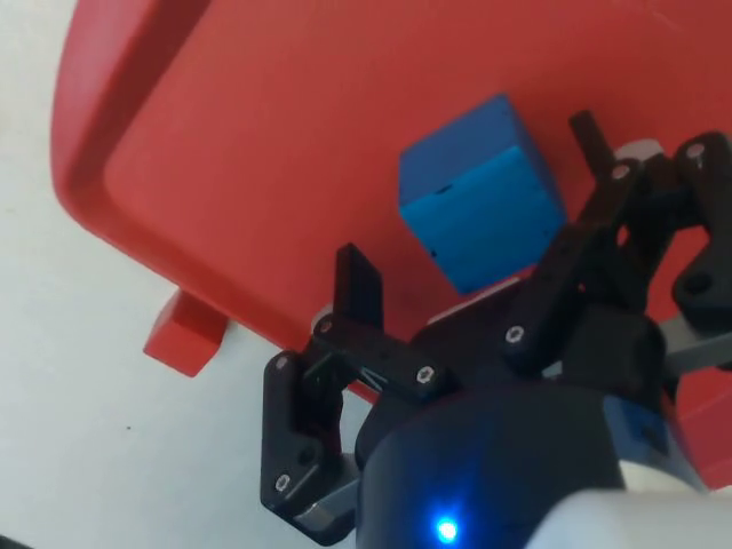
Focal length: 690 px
Of point (214, 406) and the small red block at (183, 335), the camera is closer to the small red block at (183, 335).
The distance separating the blue cube at (479, 209) and point (214, 406) is roughly 23.3 cm.
The red tray at (263, 126) sits 28.9 cm from the camera.
Of point (74, 486) and the blue cube at (479, 209), the one sitting further away is point (74, 486).
Point (597, 24) sits 25.7 cm from the camera.
Seen from the camera, point (26, 501) lies further off than point (103, 361) by about 8.5 cm.
The small red block at (183, 335) and point (103, 361) are 8.4 cm apart.
